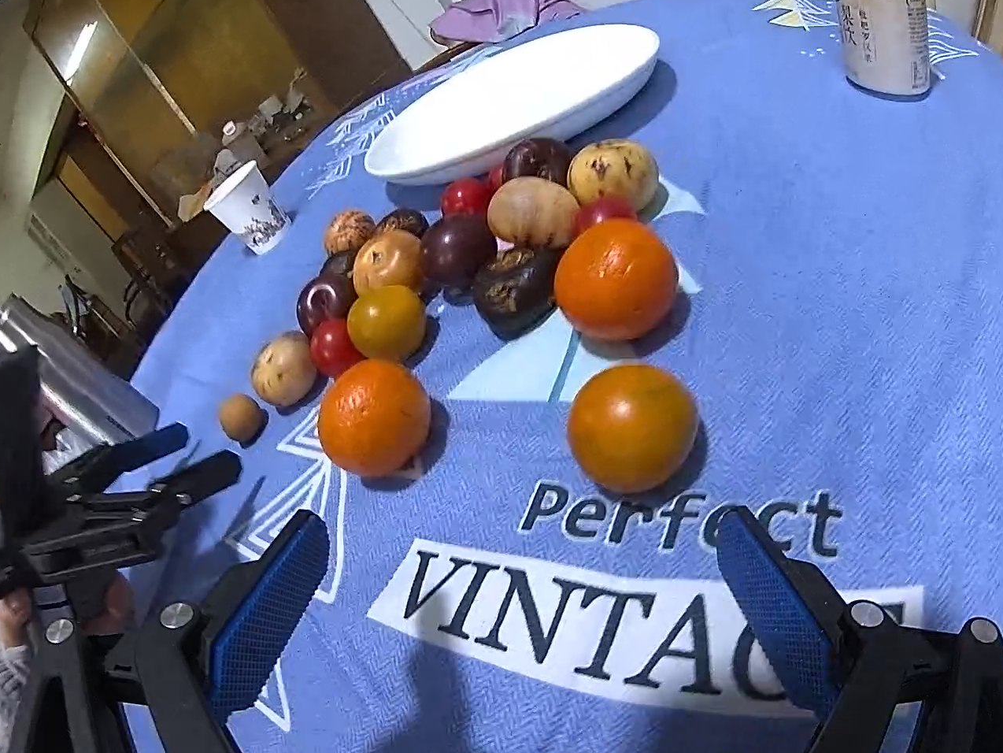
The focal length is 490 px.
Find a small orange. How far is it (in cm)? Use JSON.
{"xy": [374, 413], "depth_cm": 16.8}
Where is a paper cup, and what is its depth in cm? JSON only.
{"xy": [243, 203], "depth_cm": 40.5}
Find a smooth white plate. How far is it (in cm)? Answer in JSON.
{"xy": [553, 86], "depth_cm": 37.1}
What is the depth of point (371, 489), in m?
0.193
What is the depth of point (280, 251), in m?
0.429
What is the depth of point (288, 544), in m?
0.088
